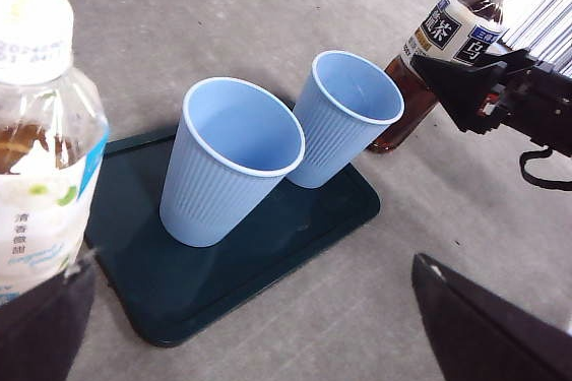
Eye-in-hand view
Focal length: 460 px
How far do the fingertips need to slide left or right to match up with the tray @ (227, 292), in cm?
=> Roughly 2.1 cm to the left.
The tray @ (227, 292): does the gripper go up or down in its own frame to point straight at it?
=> The gripper should go down.
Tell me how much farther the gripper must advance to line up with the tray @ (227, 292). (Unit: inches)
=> Around 6.8 in forward.
